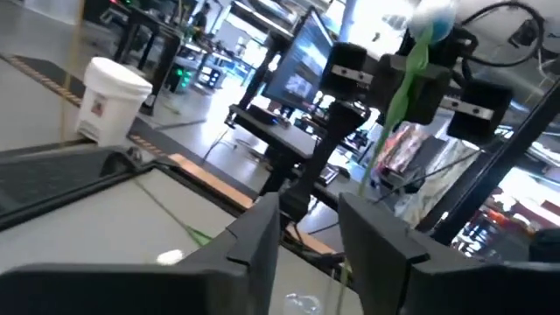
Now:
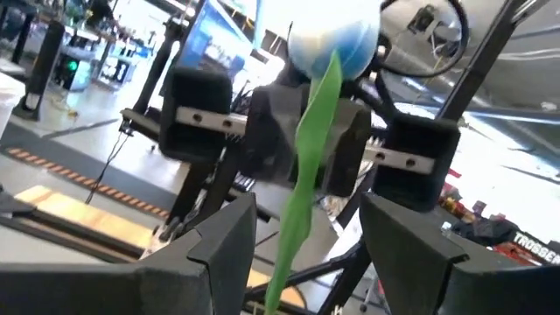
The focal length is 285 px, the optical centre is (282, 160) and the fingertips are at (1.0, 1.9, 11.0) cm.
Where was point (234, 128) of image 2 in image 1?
[364, 79]
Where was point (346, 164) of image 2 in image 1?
[428, 102]
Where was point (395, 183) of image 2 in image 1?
[463, 127]
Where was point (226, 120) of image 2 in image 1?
[360, 74]
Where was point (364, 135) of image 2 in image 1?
[444, 86]
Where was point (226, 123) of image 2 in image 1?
[359, 76]
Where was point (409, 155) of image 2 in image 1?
[475, 105]
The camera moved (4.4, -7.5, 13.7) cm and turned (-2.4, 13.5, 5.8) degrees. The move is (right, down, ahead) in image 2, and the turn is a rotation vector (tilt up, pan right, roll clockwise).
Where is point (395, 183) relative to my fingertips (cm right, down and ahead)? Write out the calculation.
In image 1: (463, 127)
Lens distortion: small
Without the rotation = (463, 127) rotated by (2.4, -13.5, -5.8) degrees = (376, 106)
Shift in y = 106 - 183 = -77 px
Pixels from centre = 106 - 160 = -54 px
Depth = (focal length * move down - pixels from centre * move ahead) / shift = (285 * (-7.5) - (-54) * 13.7) / (-77) = (-2137.5 - (-739.8)) / (-77) = -1397.7 / (-77) = 18.2 cm
Right of the camera = (x - centre x) * depth / focal length = (395 - 282) * 18.2 / 285 = 7.2 cm
Down from the camera = (y - centre y) * depth / focal length = (183 - 160) * 18.2 / 285 = 1.5 cm
From the fingertips = (right, down, depth) - fingertips = (7.2, 1.5, 18.2) - (1.0, 1.9, 11.0) = (6.2, -0.4, 7.2) cm
Is that point where the fingertips would close? no
